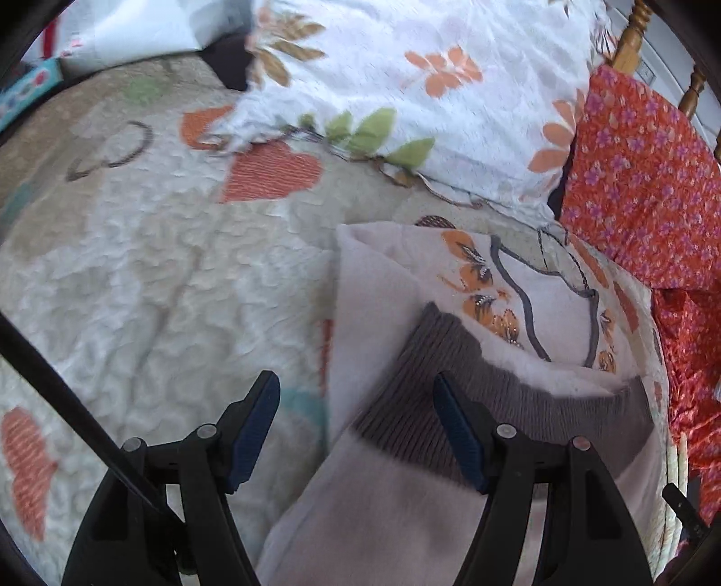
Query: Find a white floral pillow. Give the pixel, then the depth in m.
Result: x=405, y=90, 0.201 m
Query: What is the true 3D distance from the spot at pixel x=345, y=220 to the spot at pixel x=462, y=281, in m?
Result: 0.103 m
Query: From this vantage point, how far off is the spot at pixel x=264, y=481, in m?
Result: 0.113 m
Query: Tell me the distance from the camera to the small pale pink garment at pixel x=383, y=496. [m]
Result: 0.093 m
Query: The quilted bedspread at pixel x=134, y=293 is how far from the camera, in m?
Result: 0.131 m
